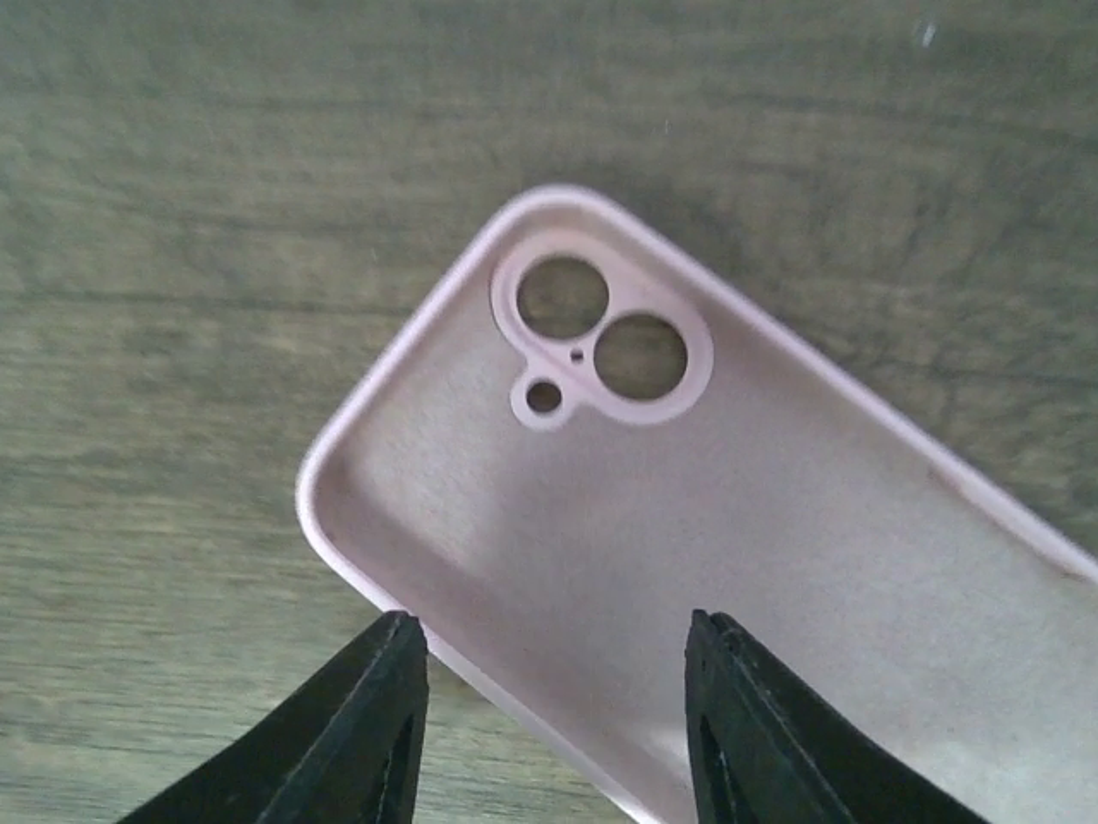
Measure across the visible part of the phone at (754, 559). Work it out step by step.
Physical size ≈ 8.0 cm
Opposite edges: (590, 779), (875, 398)
Size in the image = √((875 − 590)² + (779 − 398)²) = 476 px
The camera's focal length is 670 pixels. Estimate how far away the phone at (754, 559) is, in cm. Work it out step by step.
Depth = focal length × physical size ÷ size in the image = 670 × 8.0 ÷ 476 = 11.3 cm
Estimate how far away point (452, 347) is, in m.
0.118
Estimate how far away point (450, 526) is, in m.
0.116
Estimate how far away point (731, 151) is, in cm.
12.5
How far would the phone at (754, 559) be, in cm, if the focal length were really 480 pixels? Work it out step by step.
Depth = focal length × physical size ÷ size in the image = 480 × 8.0 ÷ 476 = 8.1 cm
